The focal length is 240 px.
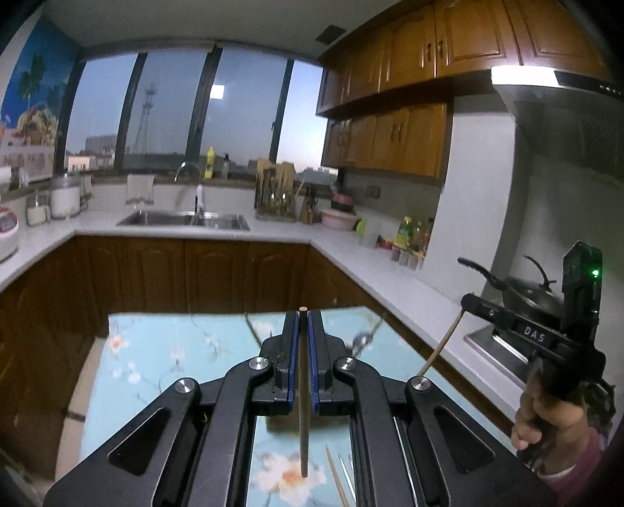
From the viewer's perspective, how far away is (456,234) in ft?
2.748

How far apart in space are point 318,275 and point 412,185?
820 millimetres

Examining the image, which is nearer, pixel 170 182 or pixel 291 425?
pixel 291 425

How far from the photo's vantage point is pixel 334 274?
1147mm

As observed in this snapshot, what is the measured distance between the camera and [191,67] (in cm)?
137.3

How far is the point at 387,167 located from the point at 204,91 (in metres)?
1.540

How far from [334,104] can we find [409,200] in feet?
2.806

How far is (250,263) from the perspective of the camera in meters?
1.356

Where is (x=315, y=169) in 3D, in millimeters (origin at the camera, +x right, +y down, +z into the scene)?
(131, -755, 2012)

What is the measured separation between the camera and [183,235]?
116.2 cm

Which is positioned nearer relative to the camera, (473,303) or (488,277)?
(473,303)

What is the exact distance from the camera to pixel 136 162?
4.897ft

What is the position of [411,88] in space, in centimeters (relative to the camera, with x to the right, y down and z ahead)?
(52.2, -78.8, 84.1)

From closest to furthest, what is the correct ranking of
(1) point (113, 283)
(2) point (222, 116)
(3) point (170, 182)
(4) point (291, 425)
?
(4) point (291, 425) < (1) point (113, 283) < (3) point (170, 182) < (2) point (222, 116)

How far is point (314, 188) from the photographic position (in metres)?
1.702

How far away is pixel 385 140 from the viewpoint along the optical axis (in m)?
1.165

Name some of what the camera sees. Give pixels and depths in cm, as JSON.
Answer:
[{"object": "floral tablecloth", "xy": [156, 359], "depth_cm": 42.0}]

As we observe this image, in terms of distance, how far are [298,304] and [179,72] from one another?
208.5 centimetres
